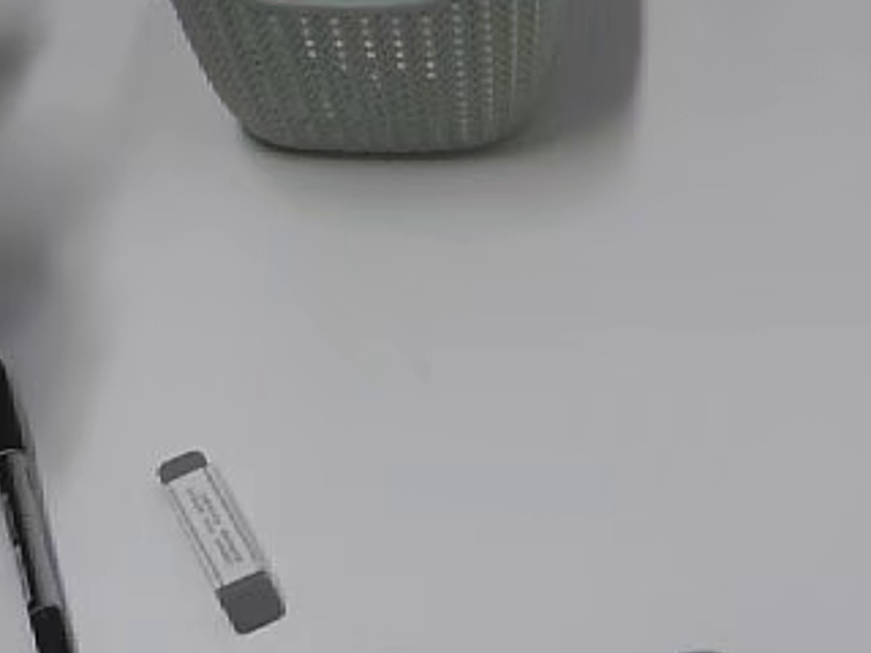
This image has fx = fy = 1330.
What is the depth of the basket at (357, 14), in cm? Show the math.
True span ≈ 13.3 cm
Opposite edges: (181, 16), (559, 16)
Span in pixels = 559 - 181 = 378 px
Depth = focal length · true span / span in pixels = 1330 · 13.3 / 378 = 46.8 cm
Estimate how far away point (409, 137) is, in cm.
50.0
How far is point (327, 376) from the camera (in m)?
0.445
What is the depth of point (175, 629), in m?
0.387
